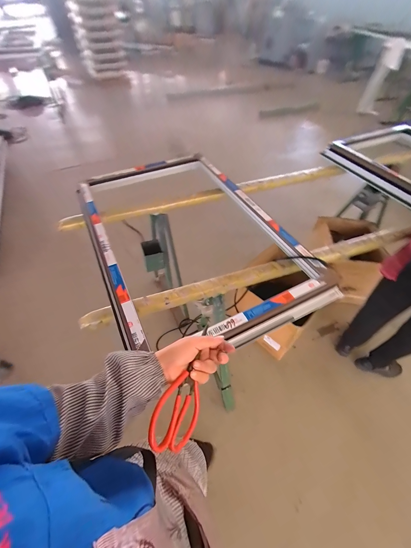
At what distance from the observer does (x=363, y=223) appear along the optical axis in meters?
1.849

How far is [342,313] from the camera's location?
172.4 cm

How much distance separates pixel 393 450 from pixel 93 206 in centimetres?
181.2

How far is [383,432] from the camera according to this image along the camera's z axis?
4.069 ft

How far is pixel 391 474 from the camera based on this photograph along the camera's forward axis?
110.2 centimetres

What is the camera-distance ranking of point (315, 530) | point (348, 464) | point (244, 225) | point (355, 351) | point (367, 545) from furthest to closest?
point (244, 225) → point (355, 351) → point (348, 464) → point (315, 530) → point (367, 545)

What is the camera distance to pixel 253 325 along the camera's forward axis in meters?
0.661

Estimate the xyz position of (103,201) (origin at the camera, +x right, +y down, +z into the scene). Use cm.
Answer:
(-55.0, -39.5, 130.9)

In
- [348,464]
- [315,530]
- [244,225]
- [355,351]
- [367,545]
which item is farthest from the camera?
[244,225]

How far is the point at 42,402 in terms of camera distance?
0.297 meters

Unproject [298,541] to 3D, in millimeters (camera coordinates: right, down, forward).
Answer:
(414, 1189, 1077)

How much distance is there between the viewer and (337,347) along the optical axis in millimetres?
1592

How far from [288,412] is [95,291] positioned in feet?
6.899

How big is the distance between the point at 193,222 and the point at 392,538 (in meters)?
2.054

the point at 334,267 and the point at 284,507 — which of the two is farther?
the point at 334,267

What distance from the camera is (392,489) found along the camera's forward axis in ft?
3.483

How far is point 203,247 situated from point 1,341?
6.390 feet

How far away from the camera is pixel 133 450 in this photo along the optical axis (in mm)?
421

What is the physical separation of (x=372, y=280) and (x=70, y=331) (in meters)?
2.603

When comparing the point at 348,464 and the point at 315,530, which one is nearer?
the point at 315,530

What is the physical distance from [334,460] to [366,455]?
152mm

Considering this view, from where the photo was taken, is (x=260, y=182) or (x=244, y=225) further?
(x=244, y=225)

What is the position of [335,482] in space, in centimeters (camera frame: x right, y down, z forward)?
(62.2, 100.2, 115.9)
